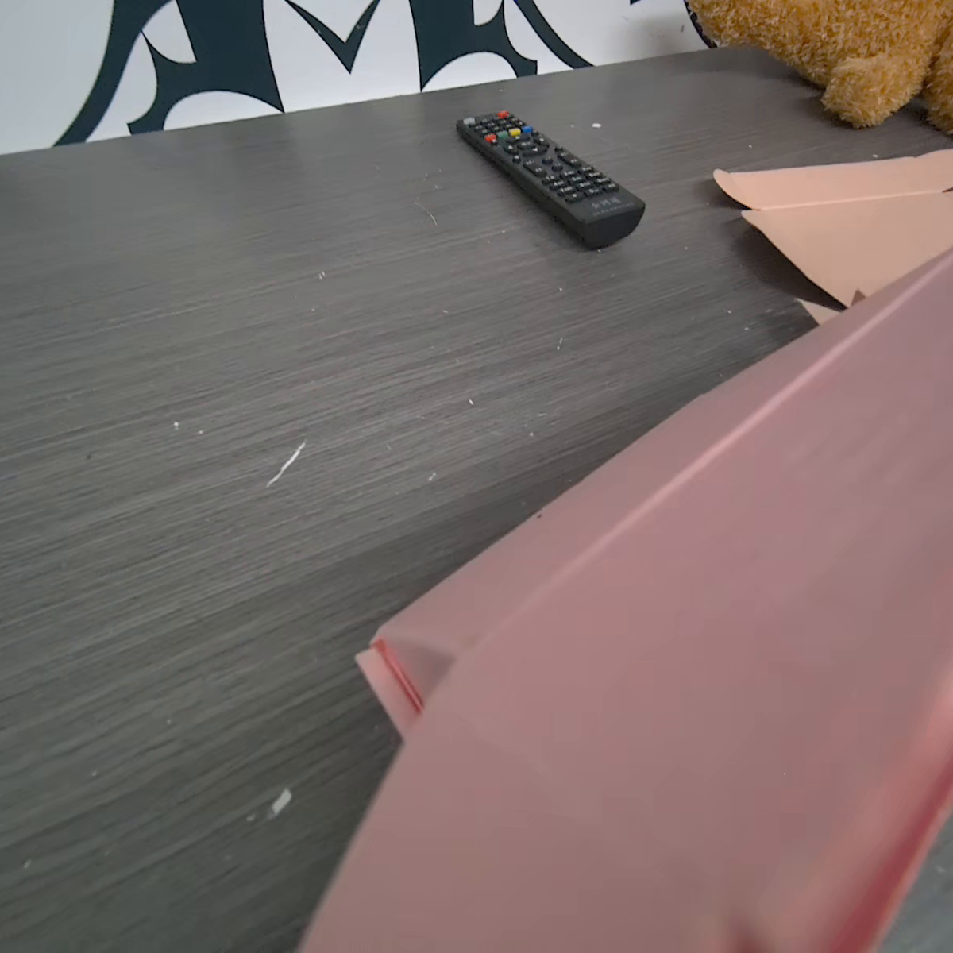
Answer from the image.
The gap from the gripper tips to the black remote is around 0.308 metres.
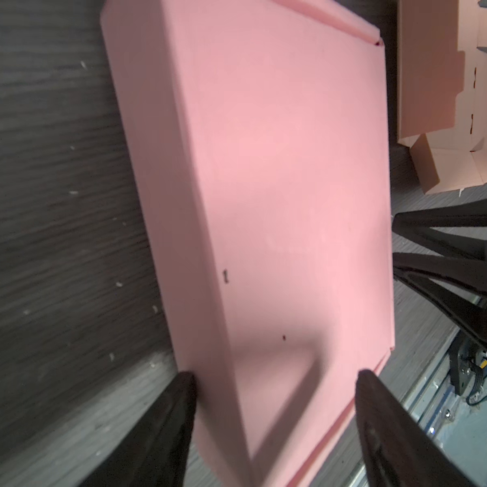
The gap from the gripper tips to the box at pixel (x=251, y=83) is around 0.092 metres.
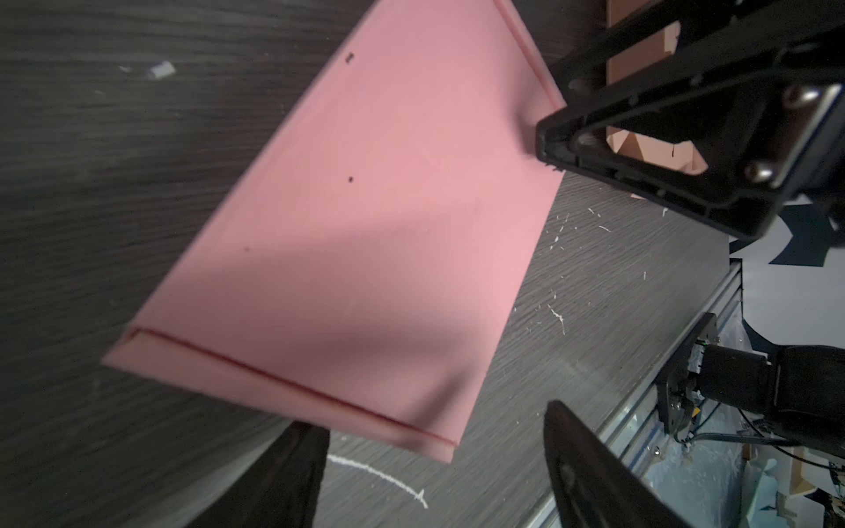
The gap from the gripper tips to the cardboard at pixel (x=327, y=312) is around 0.047 metres.
